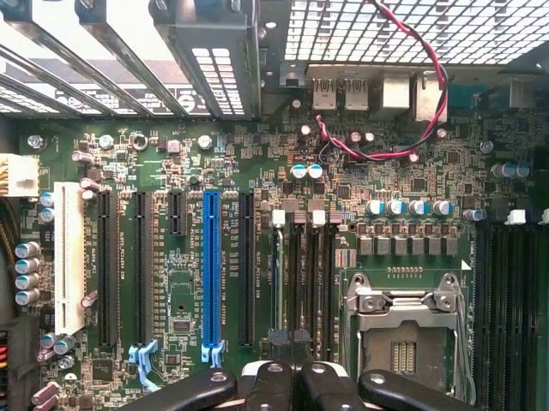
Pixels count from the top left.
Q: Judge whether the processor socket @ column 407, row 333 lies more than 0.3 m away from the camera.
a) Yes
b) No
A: b
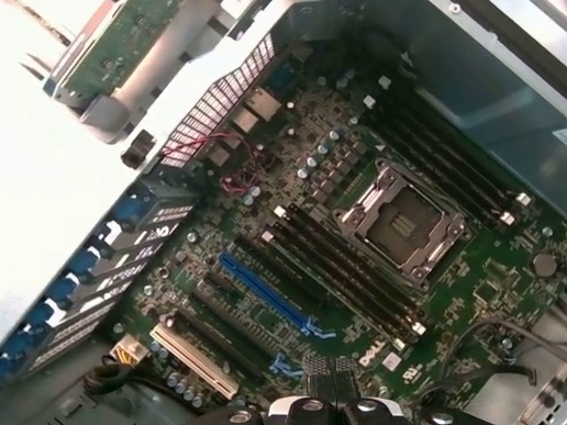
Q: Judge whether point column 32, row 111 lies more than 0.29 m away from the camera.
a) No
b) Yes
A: b
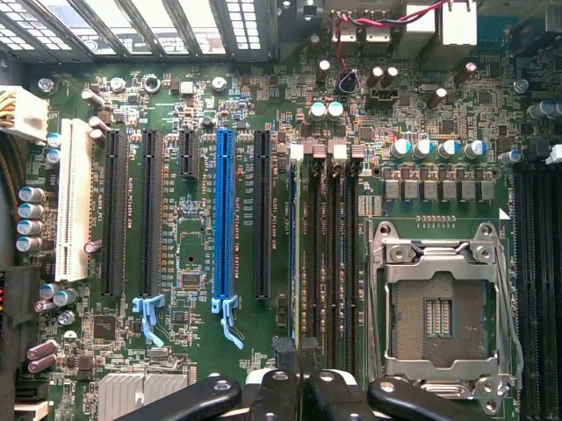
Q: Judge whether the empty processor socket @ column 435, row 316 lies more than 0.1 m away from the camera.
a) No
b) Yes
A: b
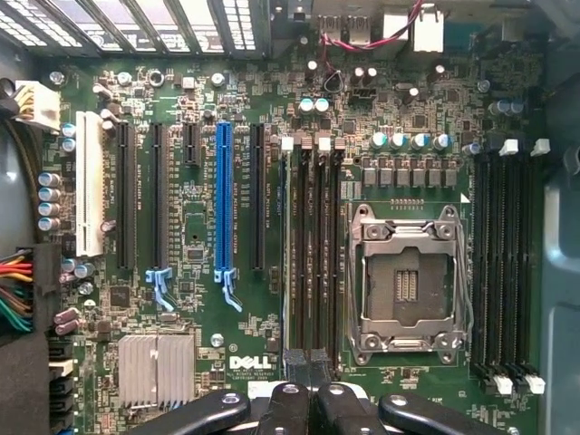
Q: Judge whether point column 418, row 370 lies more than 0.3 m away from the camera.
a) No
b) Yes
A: a
